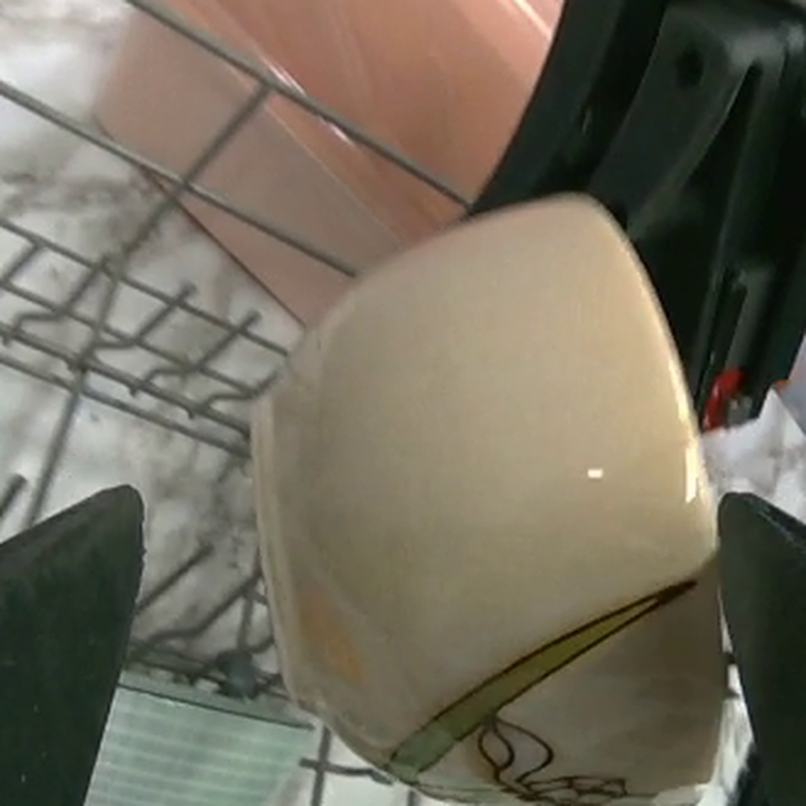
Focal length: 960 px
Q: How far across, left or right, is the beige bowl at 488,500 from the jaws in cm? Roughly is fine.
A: 1 cm right
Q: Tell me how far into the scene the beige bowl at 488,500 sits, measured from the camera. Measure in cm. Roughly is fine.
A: 14 cm
